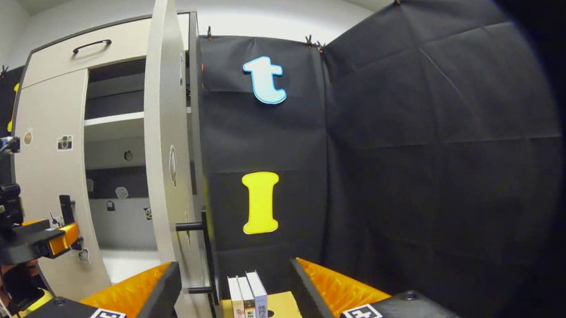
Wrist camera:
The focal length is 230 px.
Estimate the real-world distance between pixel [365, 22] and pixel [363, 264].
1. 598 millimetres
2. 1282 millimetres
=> 2
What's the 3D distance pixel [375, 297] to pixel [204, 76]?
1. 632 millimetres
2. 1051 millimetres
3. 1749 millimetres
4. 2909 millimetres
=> 2
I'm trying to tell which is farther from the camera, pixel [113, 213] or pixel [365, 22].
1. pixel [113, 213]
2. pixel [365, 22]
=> 2
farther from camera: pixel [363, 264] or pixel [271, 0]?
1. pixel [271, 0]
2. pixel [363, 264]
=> 1
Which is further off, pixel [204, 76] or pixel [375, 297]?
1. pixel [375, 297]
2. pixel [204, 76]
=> 2
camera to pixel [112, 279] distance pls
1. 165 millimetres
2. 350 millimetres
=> 2
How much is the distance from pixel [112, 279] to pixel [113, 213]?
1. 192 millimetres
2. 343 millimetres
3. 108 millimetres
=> 2
